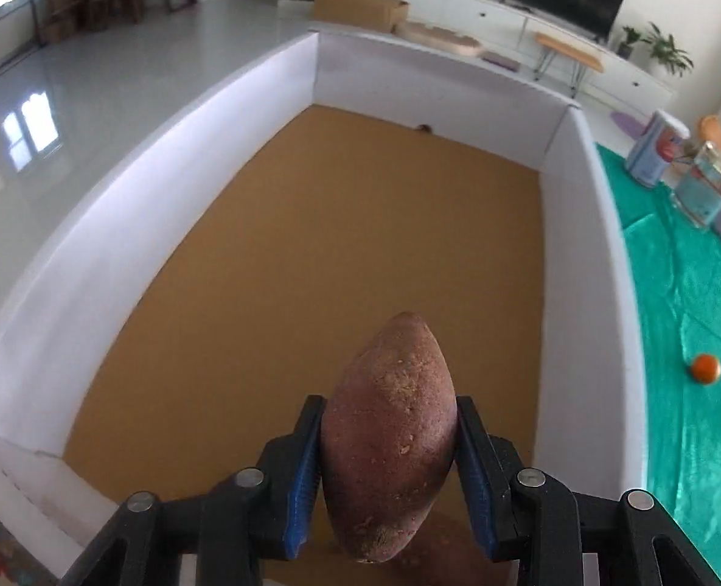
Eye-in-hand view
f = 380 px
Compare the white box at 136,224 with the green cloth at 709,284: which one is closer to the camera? the white box
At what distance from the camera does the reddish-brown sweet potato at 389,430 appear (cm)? 8.9 cm
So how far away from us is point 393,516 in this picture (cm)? 8.9 cm
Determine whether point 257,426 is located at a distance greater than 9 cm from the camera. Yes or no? yes
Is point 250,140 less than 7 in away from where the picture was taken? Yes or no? no
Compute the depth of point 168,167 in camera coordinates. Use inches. 8.8 in
